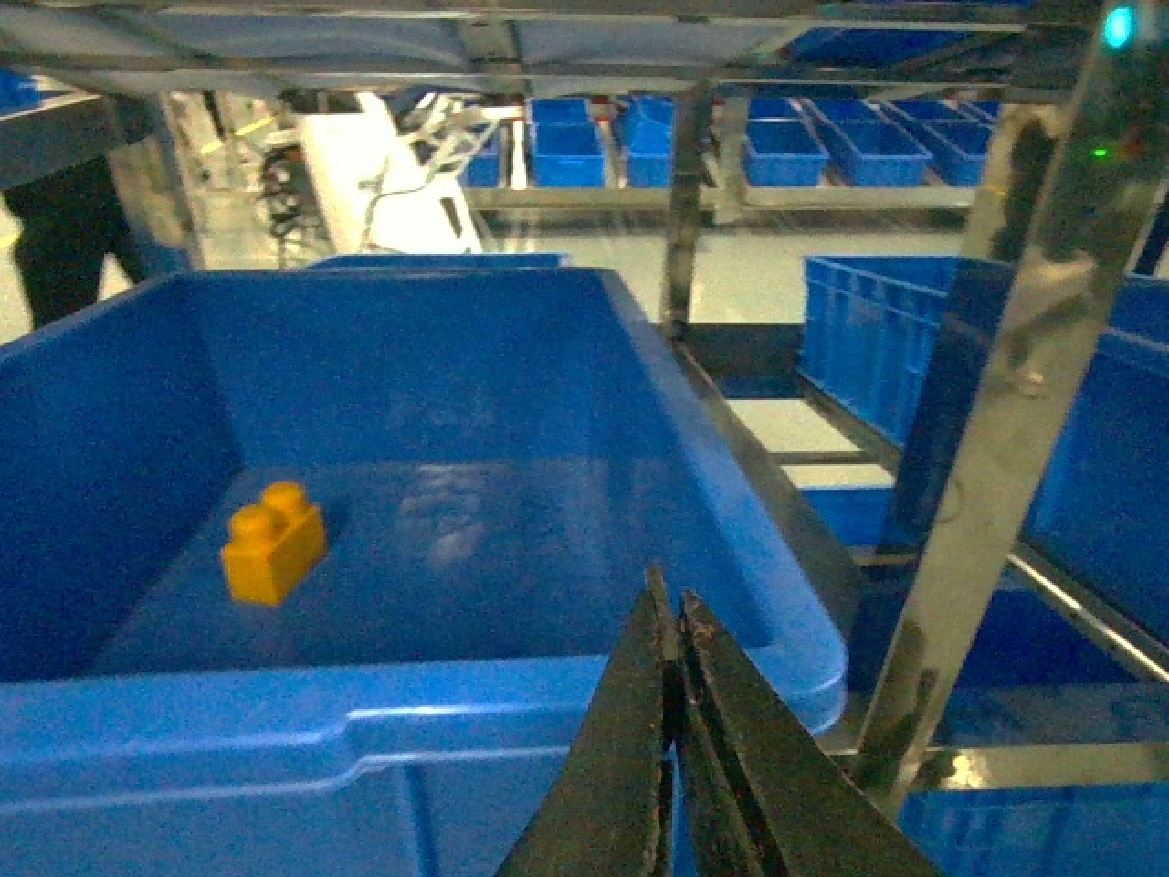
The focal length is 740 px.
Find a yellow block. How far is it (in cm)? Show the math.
Pixel: (271, 541)
Endpoints: (228, 586), (312, 502)
Apparent size = sqrt((312 - 228)**2 + (586 - 502)**2) = 119 px
Actual size ~ 7.3 cm
Depth = focal length * actual size / apparent size = 740 * 7.3 / 119 = 45.4 cm
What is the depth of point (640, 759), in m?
0.070
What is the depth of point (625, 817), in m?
0.064
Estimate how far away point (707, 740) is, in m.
0.081
